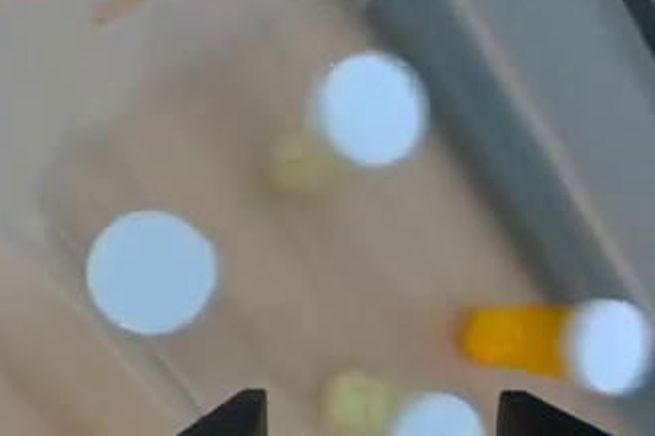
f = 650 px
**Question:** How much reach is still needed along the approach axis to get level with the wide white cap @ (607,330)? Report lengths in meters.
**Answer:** Close to 0.078 m.

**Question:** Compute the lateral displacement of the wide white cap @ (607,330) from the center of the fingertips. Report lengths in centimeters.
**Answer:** Just about 7.0 cm to the right.

